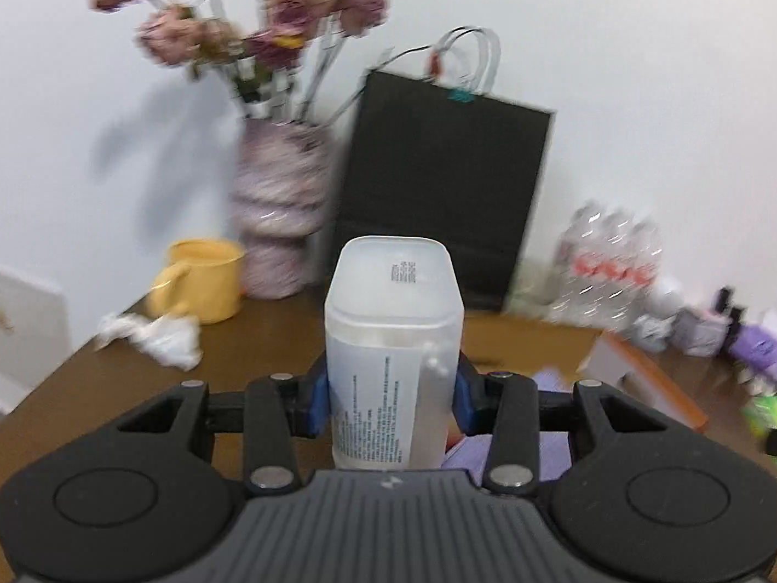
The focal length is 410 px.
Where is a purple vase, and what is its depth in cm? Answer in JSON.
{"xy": [277, 195], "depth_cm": 50.3}
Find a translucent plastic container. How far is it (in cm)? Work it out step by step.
Pixel: (393, 306)
Edge pixels: (326, 351), (457, 355)
Span in pixels = √((457 - 326)² + (355 - 351)²) = 131 px
Physical span ≈ 3.7 cm
Depth = focal length × physical span / span in pixels = 410 × 3.7 / 131 = 11.6 cm
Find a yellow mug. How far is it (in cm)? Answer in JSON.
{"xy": [198, 284], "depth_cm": 43.6}
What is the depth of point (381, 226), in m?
0.53
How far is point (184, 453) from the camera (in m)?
0.06
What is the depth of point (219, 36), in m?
0.43
